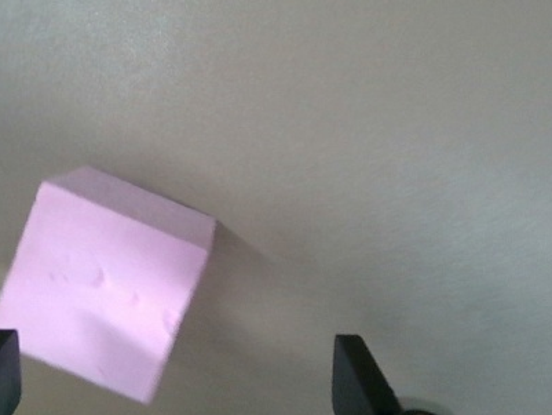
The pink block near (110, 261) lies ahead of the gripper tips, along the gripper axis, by 23mm.
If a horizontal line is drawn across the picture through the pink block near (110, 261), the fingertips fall below it.
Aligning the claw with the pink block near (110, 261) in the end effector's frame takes 24mm left and 26mm up.
